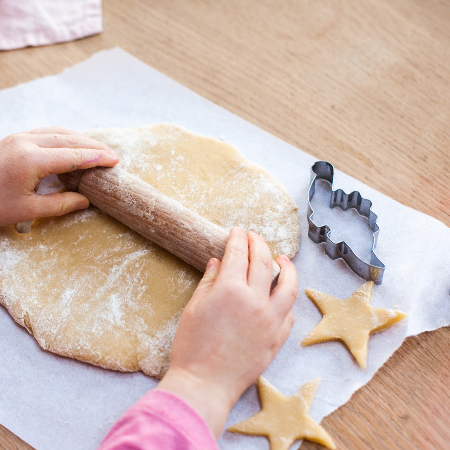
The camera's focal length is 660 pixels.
**Checking: how far is the metal cookie cutter seen at (325, 229) from the wooden rolling pin seen at (151, 215)?
A. 5 inches B. 3 inches**
A. 5 inches

**What depth would a depth sensor at the camera report for the wooden rolling pin?
A. 29 inches B. 18 inches**
B. 18 inches

**Check whether the distance from the camera to the metal cookie cutter seen at (325, 229) is below 30 inches.
A. No B. Yes**
B. Yes

